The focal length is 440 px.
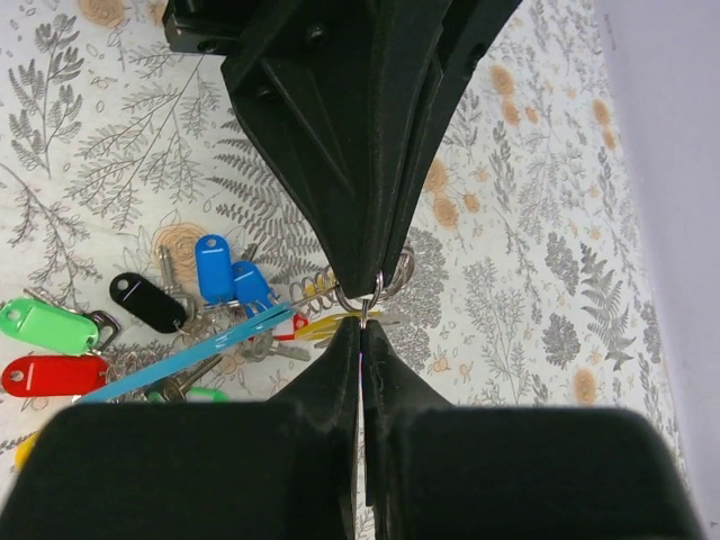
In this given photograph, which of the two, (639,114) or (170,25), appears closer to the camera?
(170,25)

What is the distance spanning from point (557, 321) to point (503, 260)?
95 millimetres

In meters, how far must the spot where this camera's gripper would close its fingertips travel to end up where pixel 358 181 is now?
0.050

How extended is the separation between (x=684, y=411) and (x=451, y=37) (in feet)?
2.131

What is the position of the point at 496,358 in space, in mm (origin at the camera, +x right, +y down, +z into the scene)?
(125, 78, 414)

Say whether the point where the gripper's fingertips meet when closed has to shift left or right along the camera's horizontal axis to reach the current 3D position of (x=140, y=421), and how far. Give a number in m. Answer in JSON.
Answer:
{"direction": "left", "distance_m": 0.017}

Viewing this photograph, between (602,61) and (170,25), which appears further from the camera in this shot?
(602,61)

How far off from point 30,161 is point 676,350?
714 millimetres

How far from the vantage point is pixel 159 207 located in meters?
0.286

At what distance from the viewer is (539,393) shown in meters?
0.435

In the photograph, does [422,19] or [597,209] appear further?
[597,209]

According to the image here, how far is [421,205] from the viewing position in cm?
40.2

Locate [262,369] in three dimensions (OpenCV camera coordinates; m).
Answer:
(-0.069, 0.064, 0.300)

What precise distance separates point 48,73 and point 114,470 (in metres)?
0.326

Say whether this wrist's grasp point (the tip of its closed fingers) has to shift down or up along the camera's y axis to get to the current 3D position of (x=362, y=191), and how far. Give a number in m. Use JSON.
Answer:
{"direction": "up", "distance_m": 0.043}

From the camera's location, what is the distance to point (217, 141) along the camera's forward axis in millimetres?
315

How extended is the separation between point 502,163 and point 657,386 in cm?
34.8

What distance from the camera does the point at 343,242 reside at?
14.4 centimetres

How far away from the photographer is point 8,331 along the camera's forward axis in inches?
9.09

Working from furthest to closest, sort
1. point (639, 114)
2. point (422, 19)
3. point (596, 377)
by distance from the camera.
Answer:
point (639, 114)
point (596, 377)
point (422, 19)

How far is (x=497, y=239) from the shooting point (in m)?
0.447

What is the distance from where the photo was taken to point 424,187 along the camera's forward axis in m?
0.409

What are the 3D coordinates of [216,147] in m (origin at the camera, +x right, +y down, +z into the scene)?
(-0.105, -0.091, 0.314)

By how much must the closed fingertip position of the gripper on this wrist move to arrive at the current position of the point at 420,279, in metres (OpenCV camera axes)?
(0.050, -0.015, 0.236)

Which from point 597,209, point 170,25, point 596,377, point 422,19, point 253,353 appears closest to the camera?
point 422,19

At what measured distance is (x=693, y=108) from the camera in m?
0.571

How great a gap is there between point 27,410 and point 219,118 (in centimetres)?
21.8
